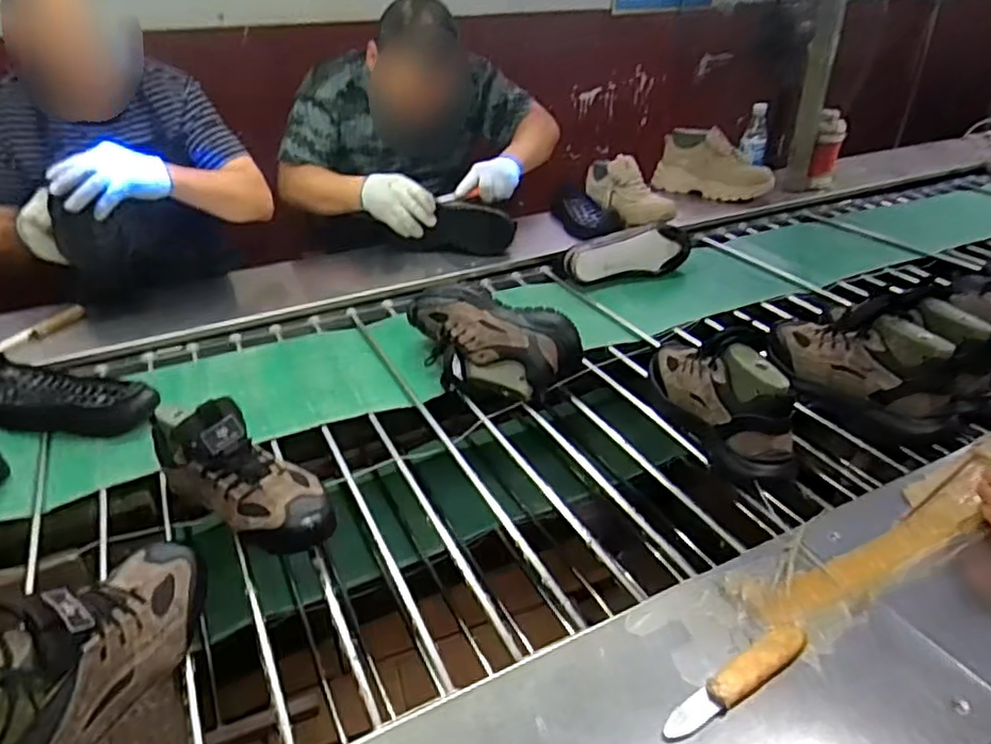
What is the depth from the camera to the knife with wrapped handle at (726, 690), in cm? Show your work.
Edges: (663, 739), (803, 628)
Real size parallel to the image plane ≈ 14.7 cm
Size in the image = √((803 - 663)² + (739 - 628)²) = 179 px
Focal length ≈ 670 px
Depth = focal length · real size / size in the image = 670 · 14.7 / 179 = 55.0 cm
